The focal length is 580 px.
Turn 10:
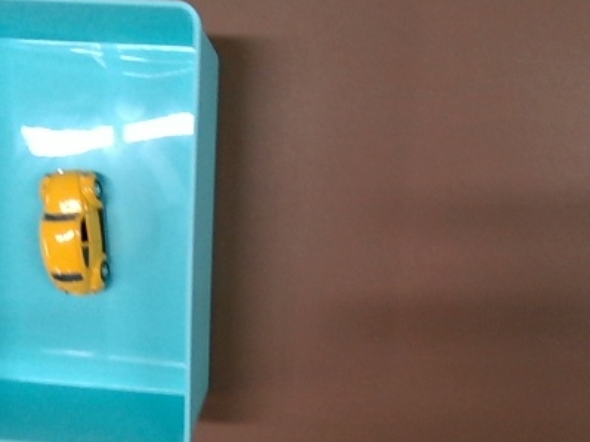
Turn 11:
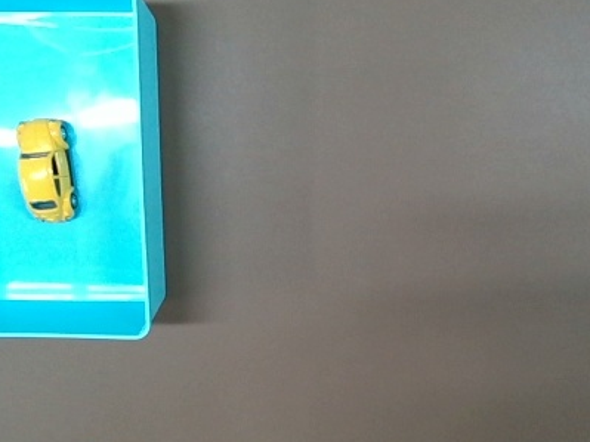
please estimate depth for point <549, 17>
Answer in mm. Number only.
588

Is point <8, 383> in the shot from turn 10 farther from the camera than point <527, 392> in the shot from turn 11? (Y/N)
N

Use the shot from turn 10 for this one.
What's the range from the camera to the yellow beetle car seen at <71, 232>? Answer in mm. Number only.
466

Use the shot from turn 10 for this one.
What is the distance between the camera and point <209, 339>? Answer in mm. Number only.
499

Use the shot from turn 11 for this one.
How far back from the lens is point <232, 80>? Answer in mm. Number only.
602

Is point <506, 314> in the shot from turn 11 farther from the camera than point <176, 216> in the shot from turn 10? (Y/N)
Y

